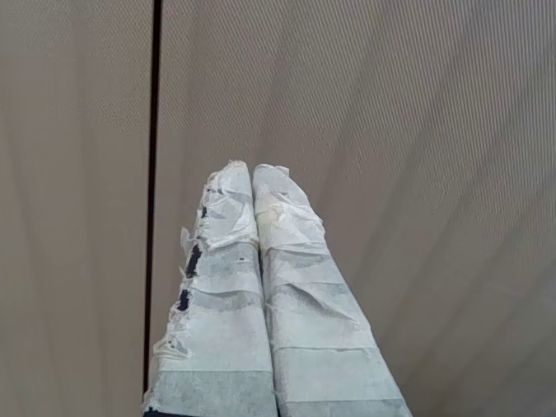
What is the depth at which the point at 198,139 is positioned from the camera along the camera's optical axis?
0.495 m

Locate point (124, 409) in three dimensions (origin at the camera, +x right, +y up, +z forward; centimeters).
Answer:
(-23.8, -31.2, 79.4)

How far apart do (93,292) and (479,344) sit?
51.0 centimetres

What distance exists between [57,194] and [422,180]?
0.369m

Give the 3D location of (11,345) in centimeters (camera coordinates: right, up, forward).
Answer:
(-35.9, -18.5, 67.1)

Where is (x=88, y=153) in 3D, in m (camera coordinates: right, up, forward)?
(-0.182, 0.052, 0.491)

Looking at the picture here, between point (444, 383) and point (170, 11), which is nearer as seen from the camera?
point (170, 11)

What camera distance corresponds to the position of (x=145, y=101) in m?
0.464

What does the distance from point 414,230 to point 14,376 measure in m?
0.580

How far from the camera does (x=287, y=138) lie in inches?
19.86

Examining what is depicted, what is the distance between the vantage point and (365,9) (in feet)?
1.431

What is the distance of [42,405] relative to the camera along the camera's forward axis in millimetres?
774

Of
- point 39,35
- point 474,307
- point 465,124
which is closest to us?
point 39,35

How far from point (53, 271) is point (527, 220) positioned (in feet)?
1.725

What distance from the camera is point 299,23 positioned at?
437 millimetres

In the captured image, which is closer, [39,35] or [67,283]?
[39,35]

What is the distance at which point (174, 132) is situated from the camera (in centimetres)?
48.7

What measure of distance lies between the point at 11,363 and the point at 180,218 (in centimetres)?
36.8

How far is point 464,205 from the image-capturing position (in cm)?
58.0

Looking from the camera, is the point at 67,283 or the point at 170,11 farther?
the point at 67,283

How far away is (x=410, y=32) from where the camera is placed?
453mm

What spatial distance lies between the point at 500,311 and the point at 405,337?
0.388 feet

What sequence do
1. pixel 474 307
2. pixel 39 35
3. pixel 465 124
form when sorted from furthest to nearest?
pixel 474 307, pixel 465 124, pixel 39 35
